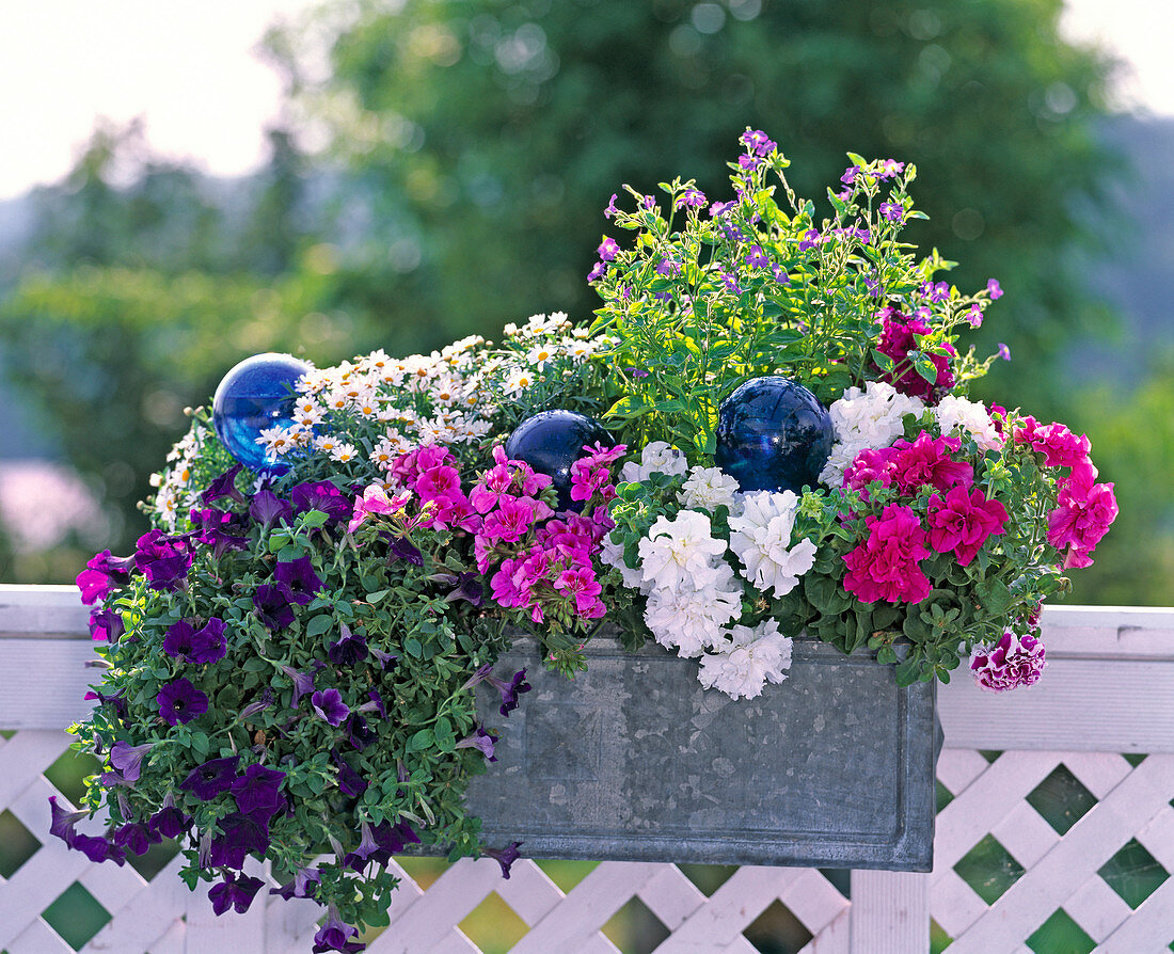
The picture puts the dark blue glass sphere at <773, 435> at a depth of 123 cm.
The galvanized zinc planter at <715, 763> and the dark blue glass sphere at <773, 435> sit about 28 cm from each other.
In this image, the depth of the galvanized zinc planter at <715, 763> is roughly 123 cm.
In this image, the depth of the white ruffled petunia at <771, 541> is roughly 117 cm.
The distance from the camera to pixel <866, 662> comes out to 123 cm.
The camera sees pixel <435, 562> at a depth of 121 cm.
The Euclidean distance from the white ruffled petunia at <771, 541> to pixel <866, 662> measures 15 cm.
